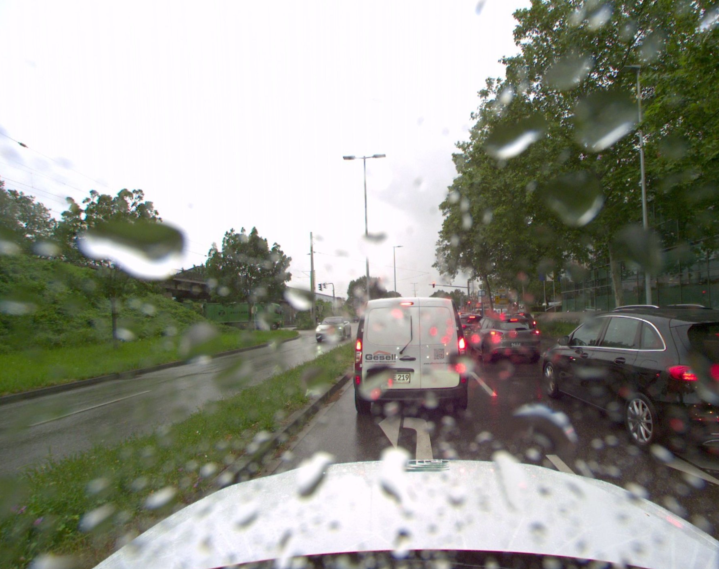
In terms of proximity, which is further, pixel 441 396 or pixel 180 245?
pixel 180 245

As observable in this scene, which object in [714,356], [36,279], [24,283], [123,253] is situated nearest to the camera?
[714,356]

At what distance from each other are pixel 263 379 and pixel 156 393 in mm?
2495

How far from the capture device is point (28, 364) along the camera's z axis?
14.9 m

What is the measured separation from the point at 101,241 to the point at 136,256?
3293 millimetres

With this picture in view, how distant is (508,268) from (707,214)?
17.1 meters

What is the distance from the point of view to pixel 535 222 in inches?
659

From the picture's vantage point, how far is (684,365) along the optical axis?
11.0 ft

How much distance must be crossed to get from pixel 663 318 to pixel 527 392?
24.5 ft

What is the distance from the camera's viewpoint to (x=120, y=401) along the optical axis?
912cm

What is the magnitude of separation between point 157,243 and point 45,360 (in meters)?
6.89

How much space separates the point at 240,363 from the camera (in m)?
15.6

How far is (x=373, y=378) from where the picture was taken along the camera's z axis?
222 inches

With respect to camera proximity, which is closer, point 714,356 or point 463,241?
point 714,356

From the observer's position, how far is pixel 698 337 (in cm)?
338

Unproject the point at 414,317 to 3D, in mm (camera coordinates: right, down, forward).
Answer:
(849, 474, 5651)

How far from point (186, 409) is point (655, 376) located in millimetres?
7375

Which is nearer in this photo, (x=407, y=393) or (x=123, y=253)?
(x=407, y=393)

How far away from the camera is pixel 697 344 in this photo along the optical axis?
342cm

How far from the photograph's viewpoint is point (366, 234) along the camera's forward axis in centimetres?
2205

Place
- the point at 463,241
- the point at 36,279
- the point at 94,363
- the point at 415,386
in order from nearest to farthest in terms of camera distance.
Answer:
the point at 415,386, the point at 94,363, the point at 36,279, the point at 463,241

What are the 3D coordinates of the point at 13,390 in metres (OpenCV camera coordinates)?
(-8.35, 2.62, 10.72)

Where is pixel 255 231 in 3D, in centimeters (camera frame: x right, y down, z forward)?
(-810, -415, 3372)
